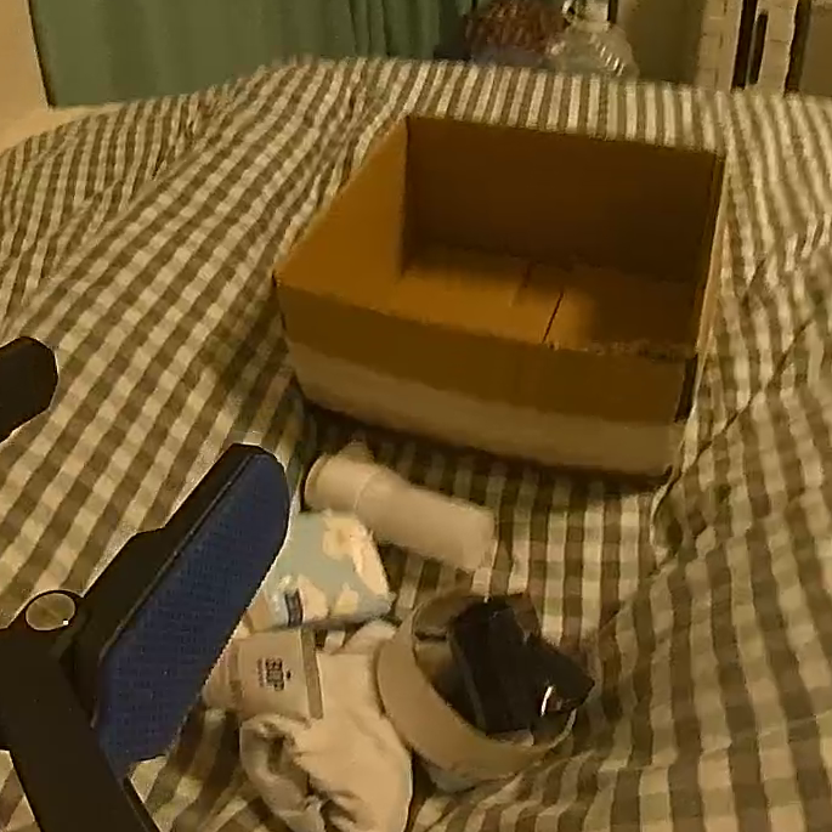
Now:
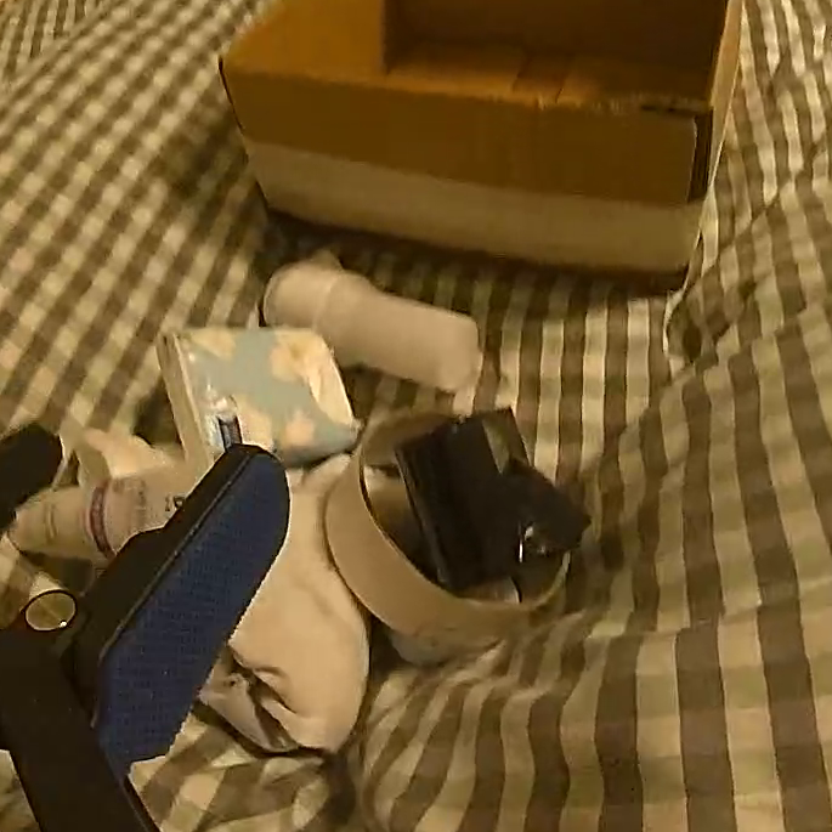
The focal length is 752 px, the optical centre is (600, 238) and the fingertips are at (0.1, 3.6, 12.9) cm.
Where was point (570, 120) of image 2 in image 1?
[576, 361]
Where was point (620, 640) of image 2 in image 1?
[624, 771]
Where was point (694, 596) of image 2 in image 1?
[680, 740]
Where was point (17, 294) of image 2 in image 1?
[89, 466]
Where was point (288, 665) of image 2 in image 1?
[358, 789]
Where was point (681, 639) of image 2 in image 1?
[672, 769]
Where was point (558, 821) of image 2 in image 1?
out of view
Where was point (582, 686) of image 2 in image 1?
[597, 804]
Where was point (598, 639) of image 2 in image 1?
[607, 771]
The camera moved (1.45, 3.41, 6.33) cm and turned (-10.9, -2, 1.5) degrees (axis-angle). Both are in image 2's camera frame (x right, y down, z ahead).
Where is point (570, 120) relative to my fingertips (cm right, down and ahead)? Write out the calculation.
In image 1: (576, 361)
Lens distortion: small
Corrected for the turn = (576, 361) rotated by (10.9, 2, -1.5) degrees = (604, 217)
Parallax in y = 217 - 120 = 97 px
Pixels from centre = 217 - 238 = -21 px
Depth = (focal length * move down - pixels from centre * move ahead) / parallax = (752 * 3.41 - (-21) * 6.33) / 97 = (2564.32 - (-132.93)) / 97 = 2697.25 / 97 = 27.8 cm
Right of the camera = (x - centre x) * depth / focal length = (570 - 600) * 27.8 / 752 = -1.1 cm
Down from the camera = (y - centre y) * depth / focal length = (120 - 238) * 27.8 / 752 = -4.4 cm
From the fingertips = (right, down, depth) - fingertips = (-1.1, -4.4, 27.8) - (0.1, 3.6, 12.9) = (-1.2, -8.0, 14.9) cm
Is that point where the fingertips would close? no
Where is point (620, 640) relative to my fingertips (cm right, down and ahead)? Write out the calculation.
In image 1: (624, 771)
Lens distortion: too large to triangulate
Depth by eye ≈ 16.5 cm
Right of the camera ≈ 0.5 cm
Down from the camera ≈ 9.8 cm
From the fingertips = (right, down, depth) - fingertips = (0.5, 9.8, 16.5) - (0.1, 3.6, 12.9) = (0.4, 6.2, 3.6) cm
Is that point where the fingertips would close? no
